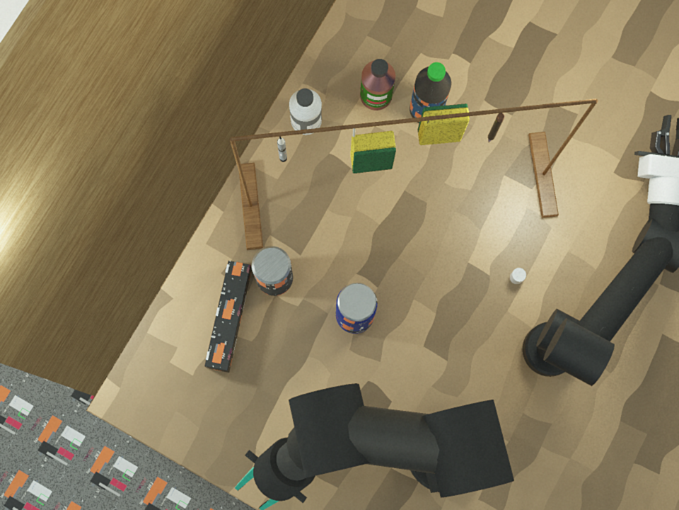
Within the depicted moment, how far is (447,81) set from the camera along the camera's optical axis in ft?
5.91

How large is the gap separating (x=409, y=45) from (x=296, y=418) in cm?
82.8

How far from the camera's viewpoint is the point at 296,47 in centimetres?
281.9

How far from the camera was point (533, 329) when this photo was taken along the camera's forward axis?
183.3 cm

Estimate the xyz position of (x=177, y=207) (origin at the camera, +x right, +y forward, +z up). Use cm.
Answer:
(-39.1, 253.3, 11.6)

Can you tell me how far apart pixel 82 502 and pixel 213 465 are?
3.332ft

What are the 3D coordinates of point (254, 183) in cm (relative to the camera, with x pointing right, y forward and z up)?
(-15.4, 190.3, 12.9)

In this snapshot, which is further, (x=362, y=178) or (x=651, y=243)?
(x=362, y=178)

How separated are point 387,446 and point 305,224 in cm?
58.5

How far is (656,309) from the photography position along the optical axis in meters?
1.88

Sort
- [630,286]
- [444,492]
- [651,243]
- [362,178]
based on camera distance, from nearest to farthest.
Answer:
[444,492] → [630,286] → [651,243] → [362,178]

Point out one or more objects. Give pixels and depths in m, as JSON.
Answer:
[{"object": "marker", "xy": [496, 127], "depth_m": 1.581}, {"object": "sponge", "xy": [373, 151], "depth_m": 1.569}]

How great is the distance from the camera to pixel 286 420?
182.7 centimetres

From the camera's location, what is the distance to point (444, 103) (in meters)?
1.86

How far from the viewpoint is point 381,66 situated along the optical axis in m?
1.82

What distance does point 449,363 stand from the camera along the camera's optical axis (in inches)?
72.87

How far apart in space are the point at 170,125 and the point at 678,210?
3.326ft

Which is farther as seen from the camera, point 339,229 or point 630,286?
point 339,229
